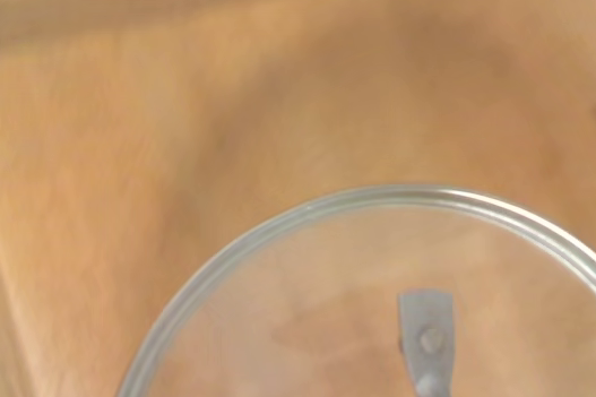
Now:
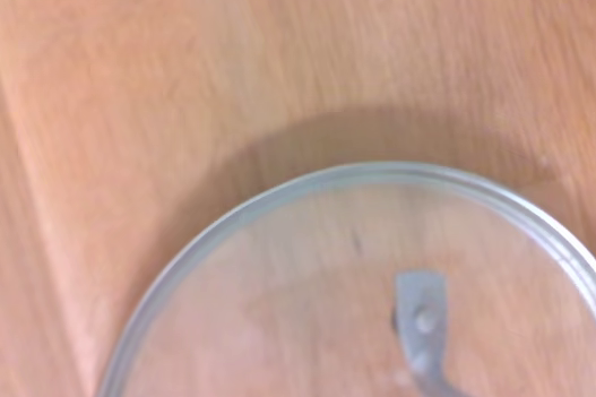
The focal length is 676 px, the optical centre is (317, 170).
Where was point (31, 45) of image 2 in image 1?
[2, 160]
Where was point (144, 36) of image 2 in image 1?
[97, 145]
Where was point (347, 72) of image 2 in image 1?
[271, 162]
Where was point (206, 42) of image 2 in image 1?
[150, 146]
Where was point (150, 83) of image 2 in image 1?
[104, 183]
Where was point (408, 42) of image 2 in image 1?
[321, 134]
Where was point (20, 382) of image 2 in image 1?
out of view
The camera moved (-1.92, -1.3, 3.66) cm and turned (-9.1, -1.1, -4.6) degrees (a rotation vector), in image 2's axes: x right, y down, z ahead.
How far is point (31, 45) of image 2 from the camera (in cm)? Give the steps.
Same point in image 1: (2, 160)
Lens distortion: small
With the camera's turn undone = (2, 160) rotated by (9.1, 1.1, 4.6) degrees = (18, 27)
Disparity in y = 27 − 45 = -18 px
Pixels from centre = 27 − 170 = -143 px
Depth = (focal length × move down − pixels from centre × move ahead) / disparity = (676 × (-1.3) − (-143) × 3.66) / (-18) = (-878.8 − (-523.38)) / (-18) = -355.42 / (-18) = 19.7 cm
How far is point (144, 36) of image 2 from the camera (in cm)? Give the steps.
Same point in image 1: (97, 145)
Lens distortion: small
With the camera's turn undone = (97, 145) rotated by (9.1, 1.1, 4.6) degrees = (114, 19)
Disparity in x = 114 − 144 = -30 px
Pixels from centre = 114 − 317 = -203 px
Depth = (focal length × move right − pixels from centre × move ahead) / disparity = (676 × (-1.92) − (-203) × 3.66) / (-30) = (-1297.92 − (-742.98)) / (-30) = -554.94 / (-30) = 18.5 cm
